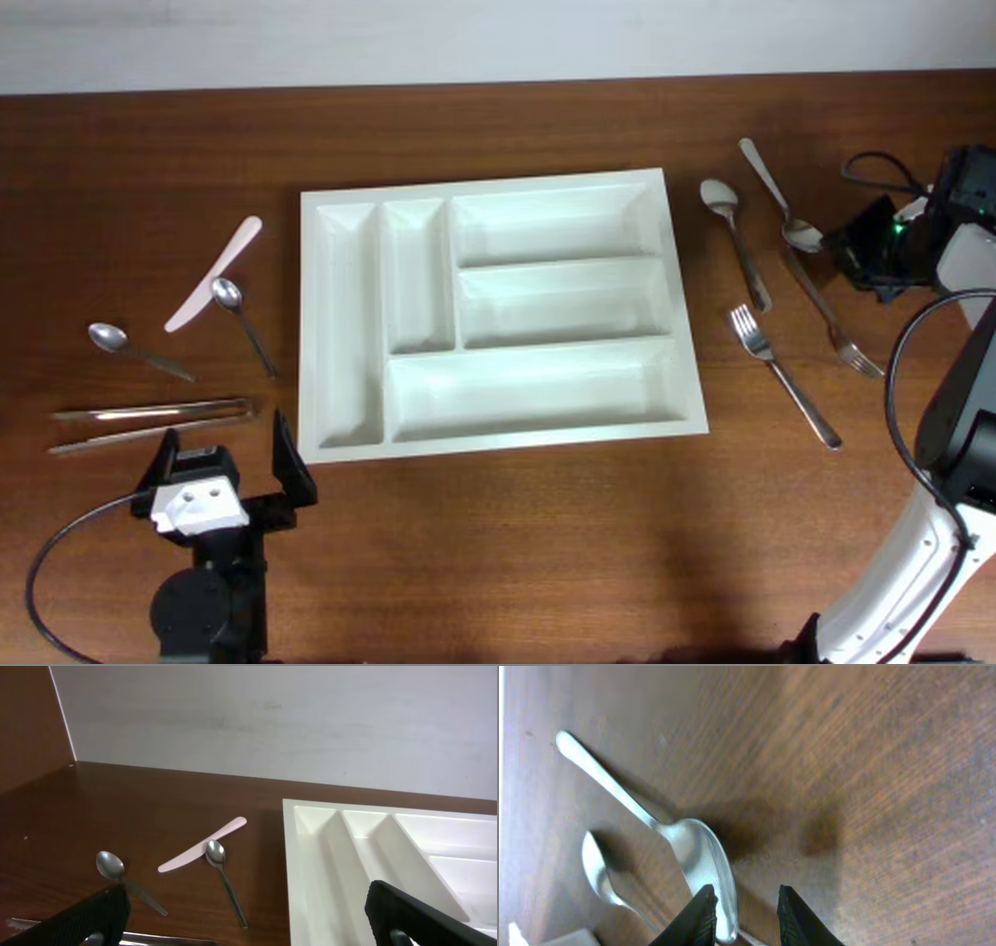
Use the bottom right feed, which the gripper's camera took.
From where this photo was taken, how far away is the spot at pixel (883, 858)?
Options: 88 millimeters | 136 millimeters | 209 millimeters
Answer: 88 millimeters
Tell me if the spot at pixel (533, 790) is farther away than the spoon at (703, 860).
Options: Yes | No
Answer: Yes
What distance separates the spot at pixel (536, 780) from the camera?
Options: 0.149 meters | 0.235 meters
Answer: 0.235 meters
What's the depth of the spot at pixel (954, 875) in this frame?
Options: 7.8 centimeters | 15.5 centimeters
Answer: 7.8 centimeters
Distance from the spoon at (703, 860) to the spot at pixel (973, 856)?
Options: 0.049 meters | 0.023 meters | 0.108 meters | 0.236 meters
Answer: 0.108 meters
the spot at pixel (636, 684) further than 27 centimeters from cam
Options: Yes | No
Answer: No
